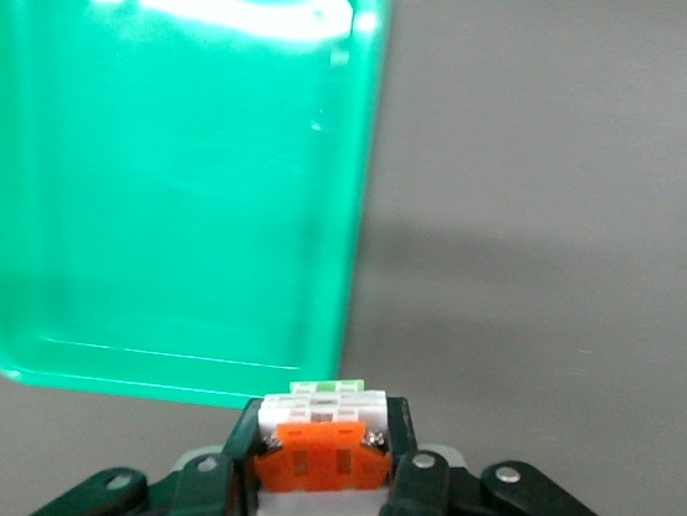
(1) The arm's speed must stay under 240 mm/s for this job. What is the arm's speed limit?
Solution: The arm's speed limit is 240 mm/s.
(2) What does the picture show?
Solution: A gripper with dark fingers has an orange and white blocky piece between them, next to a shiny green tray on a grey surface.
(3) How far is it from the green tray near (170, 183) over to the orange-red block near (323, 460)? Answer in metres. Round it. Number only.
Solution: 0.28
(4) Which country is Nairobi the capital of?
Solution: Nairobi is the capital of Kenya.
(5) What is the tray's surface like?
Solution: Smooth and glossy
(6) The green tray near (170, 183) vs the orange-red block near (323, 460): is the first one farther from the camera? Write 1 for yes and 0 for no.
Solution: 1
